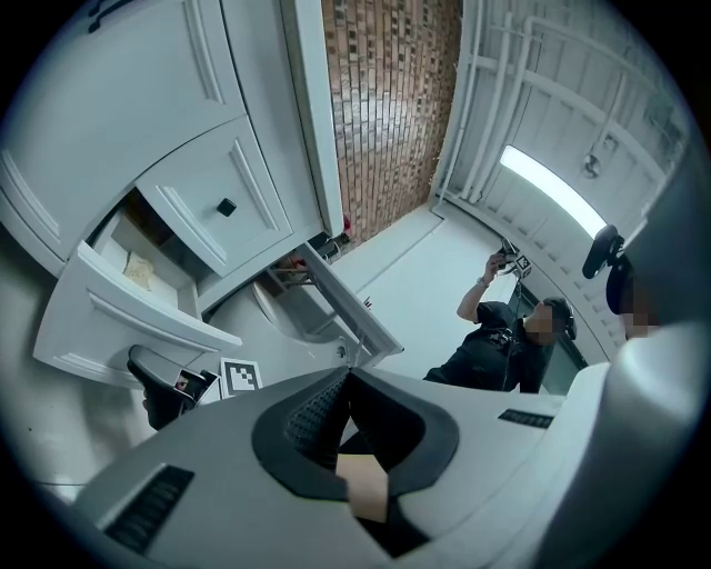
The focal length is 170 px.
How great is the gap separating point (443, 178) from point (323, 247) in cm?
165.4

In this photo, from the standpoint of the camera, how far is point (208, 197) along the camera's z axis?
23.3 cm

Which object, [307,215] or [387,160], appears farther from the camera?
[387,160]

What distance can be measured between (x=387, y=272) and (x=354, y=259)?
28.6 cm

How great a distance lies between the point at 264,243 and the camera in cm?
38.6

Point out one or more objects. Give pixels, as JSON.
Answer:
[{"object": "open drawer", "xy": [111, 321]}]

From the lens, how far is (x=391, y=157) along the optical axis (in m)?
1.011

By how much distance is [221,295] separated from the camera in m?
0.373

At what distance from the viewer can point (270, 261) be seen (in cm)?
43.1

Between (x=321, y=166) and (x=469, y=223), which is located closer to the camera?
(x=321, y=166)

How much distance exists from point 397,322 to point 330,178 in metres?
0.991

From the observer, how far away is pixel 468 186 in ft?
4.673

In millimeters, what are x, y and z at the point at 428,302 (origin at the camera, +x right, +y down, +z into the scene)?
(537, 157, 1170)

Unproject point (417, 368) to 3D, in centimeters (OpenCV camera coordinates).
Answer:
(39.5, 55.5, 96.5)

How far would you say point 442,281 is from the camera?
1.244 meters

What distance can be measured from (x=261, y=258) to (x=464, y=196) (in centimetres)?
202.2

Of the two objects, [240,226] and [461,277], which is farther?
[461,277]

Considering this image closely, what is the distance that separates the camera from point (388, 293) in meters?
1.215
